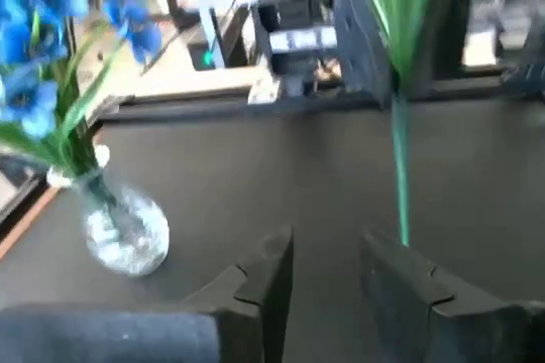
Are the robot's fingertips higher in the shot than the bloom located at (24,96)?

no

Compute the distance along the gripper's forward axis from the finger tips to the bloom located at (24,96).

around 8.2 cm

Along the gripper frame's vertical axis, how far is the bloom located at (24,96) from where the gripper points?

4.1 cm up

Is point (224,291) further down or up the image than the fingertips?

down

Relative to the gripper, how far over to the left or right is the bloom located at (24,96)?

15.7 cm left

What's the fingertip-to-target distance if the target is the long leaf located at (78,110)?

around 23.0 cm

